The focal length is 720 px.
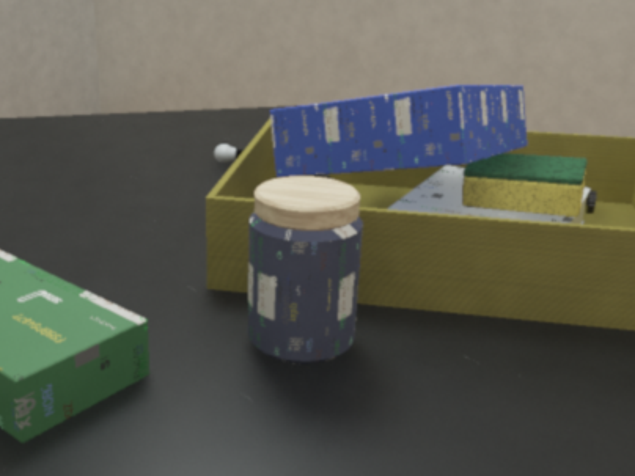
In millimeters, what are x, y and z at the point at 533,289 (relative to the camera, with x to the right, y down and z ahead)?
(155, 37, 528)

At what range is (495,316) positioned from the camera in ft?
1.77

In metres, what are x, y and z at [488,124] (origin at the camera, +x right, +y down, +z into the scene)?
(0.136, -0.091, 0.584)

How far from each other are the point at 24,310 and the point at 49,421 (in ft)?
0.26

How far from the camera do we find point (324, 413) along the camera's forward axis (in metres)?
0.41

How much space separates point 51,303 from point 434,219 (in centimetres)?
26.7

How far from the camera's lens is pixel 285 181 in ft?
1.53

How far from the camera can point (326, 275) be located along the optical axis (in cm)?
43.6

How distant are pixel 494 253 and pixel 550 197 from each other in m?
0.13

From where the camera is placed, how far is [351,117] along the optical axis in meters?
0.57

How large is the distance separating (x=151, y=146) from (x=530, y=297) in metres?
0.59

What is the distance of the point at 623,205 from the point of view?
31.23 inches

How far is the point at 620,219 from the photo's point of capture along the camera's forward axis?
2.458ft

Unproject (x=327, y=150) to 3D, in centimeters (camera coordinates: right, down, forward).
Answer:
(0.8, -7.1, 58.1)

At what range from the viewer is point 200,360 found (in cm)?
45.9

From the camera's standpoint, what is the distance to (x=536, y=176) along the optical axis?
618 mm
